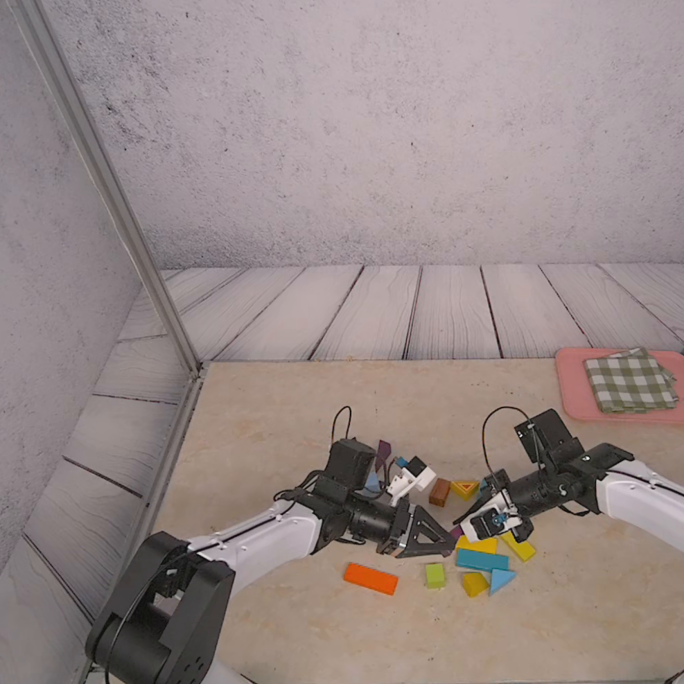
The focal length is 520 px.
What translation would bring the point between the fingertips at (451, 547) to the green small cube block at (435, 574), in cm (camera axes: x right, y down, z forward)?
-1.9, 7.7, 10.8
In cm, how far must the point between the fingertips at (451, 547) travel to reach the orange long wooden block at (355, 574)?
23.0
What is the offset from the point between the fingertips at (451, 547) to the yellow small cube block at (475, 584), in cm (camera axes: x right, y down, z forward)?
4.7, 9.1, 10.1
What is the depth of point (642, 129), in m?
0.88
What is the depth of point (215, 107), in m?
0.85
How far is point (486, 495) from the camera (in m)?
0.74
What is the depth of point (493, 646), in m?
0.83
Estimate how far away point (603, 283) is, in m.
1.11
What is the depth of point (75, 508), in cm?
84.0
